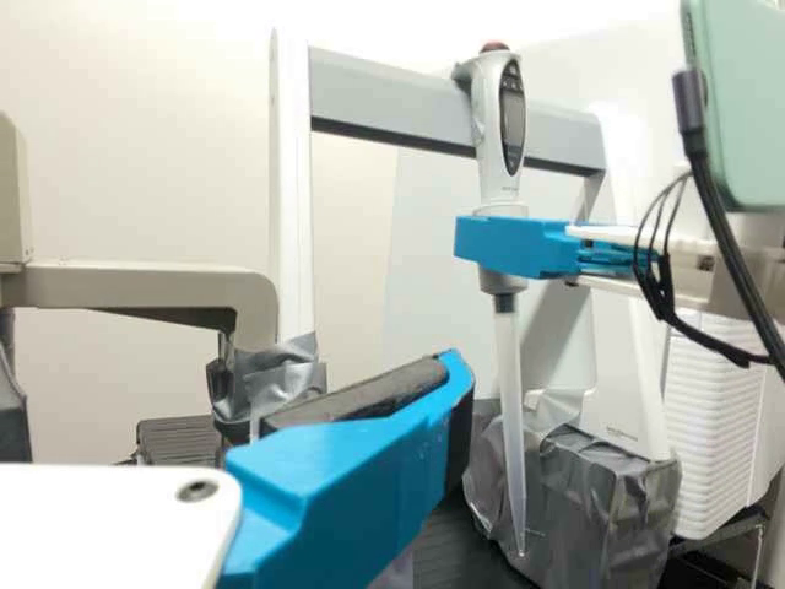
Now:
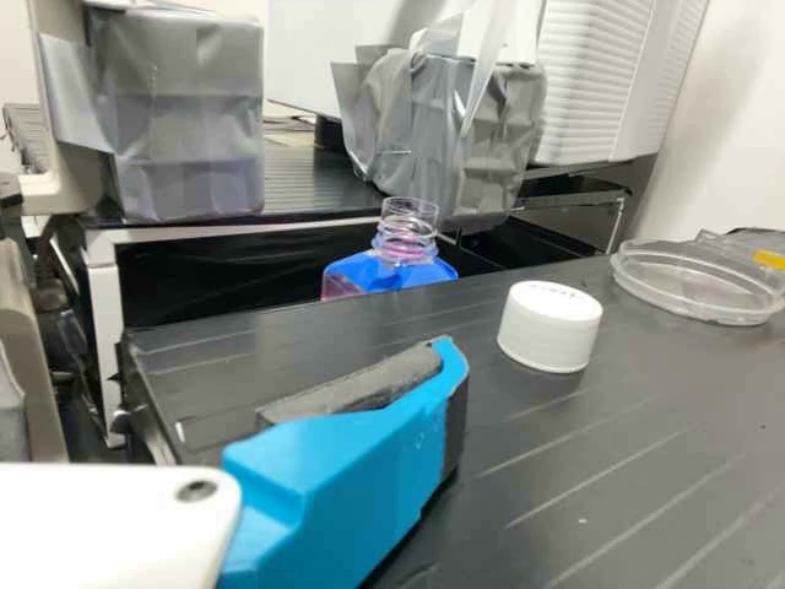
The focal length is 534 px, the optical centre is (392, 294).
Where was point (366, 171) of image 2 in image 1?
[489, 529]
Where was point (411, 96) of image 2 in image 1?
[542, 478]
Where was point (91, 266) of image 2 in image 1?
out of view
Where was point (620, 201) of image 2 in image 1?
[758, 527]
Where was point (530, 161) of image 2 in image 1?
[673, 536]
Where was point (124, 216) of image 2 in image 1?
out of view
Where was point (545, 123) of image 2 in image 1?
[683, 496]
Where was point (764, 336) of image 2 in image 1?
out of view
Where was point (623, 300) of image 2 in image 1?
out of view
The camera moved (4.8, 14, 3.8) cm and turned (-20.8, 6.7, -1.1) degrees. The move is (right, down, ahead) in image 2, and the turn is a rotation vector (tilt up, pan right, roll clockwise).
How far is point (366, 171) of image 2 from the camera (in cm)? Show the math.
Same point in image 1: (489, 529)
Lens distortion: small
Without the rotation = (489, 529) rotated by (20.8, -6.7, 1.1) degrees = (417, 321)
Disparity in y = 321 − 171 = 150 px
Pixels from centre = 321 − 294 = 27 px
Depth = (focal length × move down − pixels from centre × move ahead) / disparity = (534 × 14 − 27 × 3.8) / 150 = (7476 − 102.6) / 150 = 7373.4 / 150 = 49.2 cm
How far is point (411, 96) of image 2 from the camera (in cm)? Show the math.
Same point in image 1: (542, 478)
Lens distortion: small
Without the rotation = (542, 478) rotated by (20.8, -6.7, 1.1) degrees = (468, 277)
Disparity in y = 277 − 96 = 181 px
Pixels from centre = 277 − 294 = -17 px
Depth = (focal length × move down − pixels from centre × move ahead) / disparity = (534 × 14 − (-17) × 3.8) / 181 = (7476 − (-64.6)) / 181 = 7540.6 / 181 = 41.7 cm
